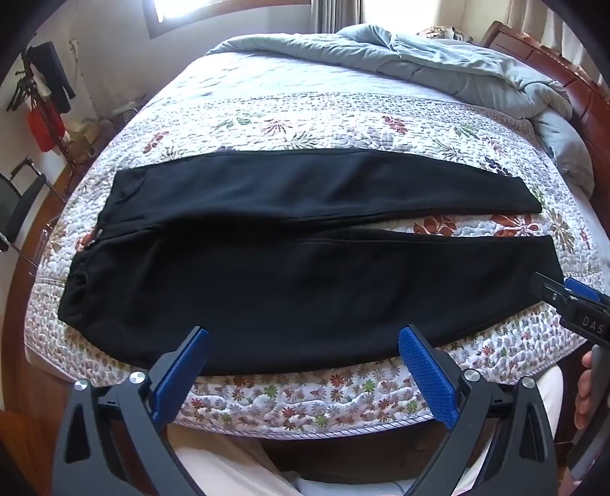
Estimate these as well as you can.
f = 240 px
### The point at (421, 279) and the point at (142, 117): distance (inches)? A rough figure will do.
~38 in

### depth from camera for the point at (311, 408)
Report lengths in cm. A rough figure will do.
~20 cm

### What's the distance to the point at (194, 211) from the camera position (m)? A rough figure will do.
~0.28 m

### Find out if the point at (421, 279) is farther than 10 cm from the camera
yes

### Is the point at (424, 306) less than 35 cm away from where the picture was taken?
yes

